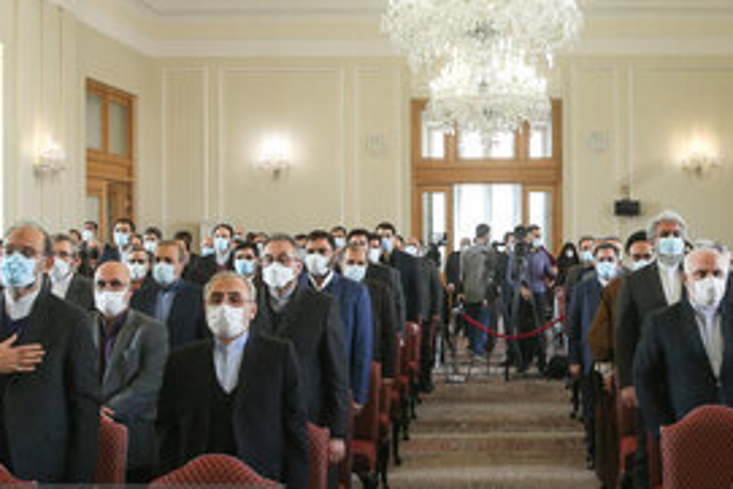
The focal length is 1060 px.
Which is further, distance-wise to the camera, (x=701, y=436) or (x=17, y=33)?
(x=17, y=33)

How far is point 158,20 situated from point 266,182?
3195 mm

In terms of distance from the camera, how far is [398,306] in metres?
9.25

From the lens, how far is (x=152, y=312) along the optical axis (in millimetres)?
7351

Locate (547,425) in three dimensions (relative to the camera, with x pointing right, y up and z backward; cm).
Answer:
(168, -168, -970)

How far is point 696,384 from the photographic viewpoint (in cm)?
507

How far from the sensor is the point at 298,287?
6.11 meters

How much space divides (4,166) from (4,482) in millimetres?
9769

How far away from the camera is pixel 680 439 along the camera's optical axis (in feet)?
14.2

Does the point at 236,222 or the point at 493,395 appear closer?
the point at 493,395

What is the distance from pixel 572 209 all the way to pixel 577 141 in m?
1.13

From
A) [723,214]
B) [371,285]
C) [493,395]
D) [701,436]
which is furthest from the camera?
[723,214]

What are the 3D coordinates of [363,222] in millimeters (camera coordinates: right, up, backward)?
(-12, 364, -18013)

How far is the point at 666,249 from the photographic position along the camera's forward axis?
631 centimetres

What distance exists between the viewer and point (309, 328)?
5.64 meters

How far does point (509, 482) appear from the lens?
25.0 ft

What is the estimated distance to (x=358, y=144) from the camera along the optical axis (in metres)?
18.0

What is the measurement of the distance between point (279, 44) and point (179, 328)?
1170 centimetres

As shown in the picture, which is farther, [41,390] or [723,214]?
[723,214]

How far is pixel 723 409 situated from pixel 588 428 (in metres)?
3.81

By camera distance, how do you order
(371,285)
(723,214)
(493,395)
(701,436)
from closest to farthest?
(701,436)
(371,285)
(493,395)
(723,214)

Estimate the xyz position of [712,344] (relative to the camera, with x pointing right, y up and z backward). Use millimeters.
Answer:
(1732, -505, -5138)

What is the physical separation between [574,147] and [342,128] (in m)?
3.92
